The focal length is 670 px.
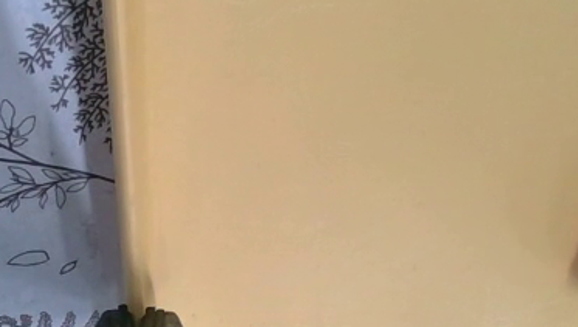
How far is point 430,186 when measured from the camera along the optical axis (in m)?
0.180

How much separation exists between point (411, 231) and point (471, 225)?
2.1 cm

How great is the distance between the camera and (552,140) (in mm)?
194

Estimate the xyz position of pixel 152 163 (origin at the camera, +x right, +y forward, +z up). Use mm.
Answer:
(-28, 134, 0)

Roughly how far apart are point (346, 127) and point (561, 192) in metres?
0.085

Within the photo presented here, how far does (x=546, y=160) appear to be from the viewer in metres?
0.198

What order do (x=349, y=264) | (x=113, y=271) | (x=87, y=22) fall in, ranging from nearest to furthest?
(x=87, y=22), (x=113, y=271), (x=349, y=264)

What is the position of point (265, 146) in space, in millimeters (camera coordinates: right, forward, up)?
(-6, 147, 3)

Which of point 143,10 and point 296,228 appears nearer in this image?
point 143,10

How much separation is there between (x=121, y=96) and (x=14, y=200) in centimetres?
3.0

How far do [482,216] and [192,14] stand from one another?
10.9cm

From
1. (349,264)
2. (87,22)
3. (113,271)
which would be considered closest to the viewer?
(87,22)

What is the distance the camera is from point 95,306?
0.146 m

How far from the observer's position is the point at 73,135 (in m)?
0.124

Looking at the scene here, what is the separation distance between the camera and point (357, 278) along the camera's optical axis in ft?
0.603

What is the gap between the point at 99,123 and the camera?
0.125 metres

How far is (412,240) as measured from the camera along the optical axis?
0.617ft

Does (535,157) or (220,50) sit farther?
(535,157)

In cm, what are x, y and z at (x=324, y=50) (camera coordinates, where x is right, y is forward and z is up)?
(0.6, 14.2, 2.3)

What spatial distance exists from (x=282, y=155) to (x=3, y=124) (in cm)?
6.1

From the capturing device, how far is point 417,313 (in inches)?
8.11

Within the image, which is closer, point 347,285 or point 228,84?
point 228,84

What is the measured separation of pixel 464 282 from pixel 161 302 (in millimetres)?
98
